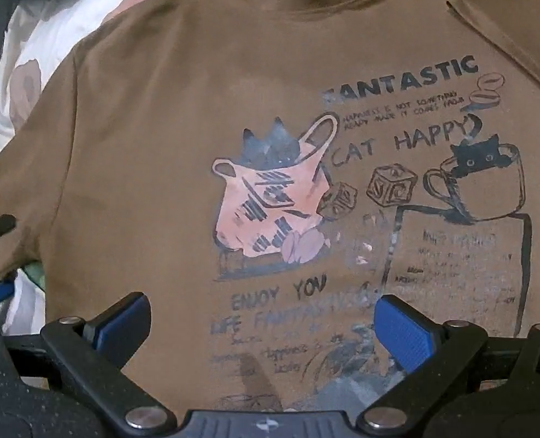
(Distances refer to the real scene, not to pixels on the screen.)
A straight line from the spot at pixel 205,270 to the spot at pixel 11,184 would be 25.4 centimetres long.
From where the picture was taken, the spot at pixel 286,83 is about 29.6 centimetres away.
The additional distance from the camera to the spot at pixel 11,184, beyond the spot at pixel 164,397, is 10.9 centimetres.
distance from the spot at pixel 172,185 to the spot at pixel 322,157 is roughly 11.6 centimetres
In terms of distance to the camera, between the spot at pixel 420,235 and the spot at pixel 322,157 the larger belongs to the spot at pixel 322,157.
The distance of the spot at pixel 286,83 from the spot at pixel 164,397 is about 24.5 centimetres.
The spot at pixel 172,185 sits 30.2 centimetres from the camera.
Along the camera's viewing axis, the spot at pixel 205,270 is 27.3 centimetres out.
